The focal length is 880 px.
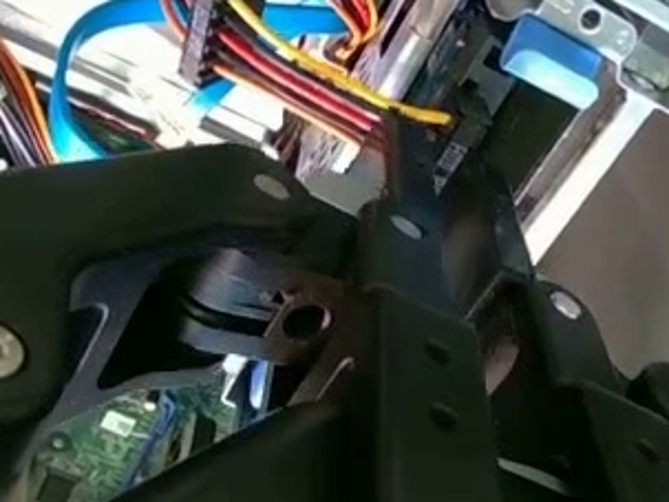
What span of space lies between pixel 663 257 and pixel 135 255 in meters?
0.178

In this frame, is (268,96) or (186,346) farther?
(268,96)

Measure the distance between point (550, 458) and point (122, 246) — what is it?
0.179 feet

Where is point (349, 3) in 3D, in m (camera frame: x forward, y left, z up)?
(0.199, -0.004, 0.056)

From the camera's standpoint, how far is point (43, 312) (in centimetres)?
7.9

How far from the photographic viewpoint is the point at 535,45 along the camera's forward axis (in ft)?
0.463

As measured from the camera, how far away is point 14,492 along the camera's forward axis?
75mm

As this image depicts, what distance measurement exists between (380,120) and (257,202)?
0.048 meters

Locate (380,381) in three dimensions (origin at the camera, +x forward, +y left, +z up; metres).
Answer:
(0.087, -0.005, -0.013)

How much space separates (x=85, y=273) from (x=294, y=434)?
26 mm

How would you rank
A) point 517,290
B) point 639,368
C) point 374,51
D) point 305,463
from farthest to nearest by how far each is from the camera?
1. point 639,368
2. point 374,51
3. point 517,290
4. point 305,463

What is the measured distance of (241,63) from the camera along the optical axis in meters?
0.155

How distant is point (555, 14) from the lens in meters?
0.140

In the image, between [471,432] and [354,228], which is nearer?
[471,432]

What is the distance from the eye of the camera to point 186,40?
157 millimetres

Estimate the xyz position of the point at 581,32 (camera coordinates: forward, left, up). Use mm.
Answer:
(142, -41, 36)

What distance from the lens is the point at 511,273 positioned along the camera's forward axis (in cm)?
12.9

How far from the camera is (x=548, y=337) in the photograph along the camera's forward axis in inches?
4.63

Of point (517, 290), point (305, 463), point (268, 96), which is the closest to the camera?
point (305, 463)

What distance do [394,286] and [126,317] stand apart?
3.2 cm

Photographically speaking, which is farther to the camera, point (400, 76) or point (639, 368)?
point (639, 368)

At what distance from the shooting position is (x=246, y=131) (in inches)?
12.21
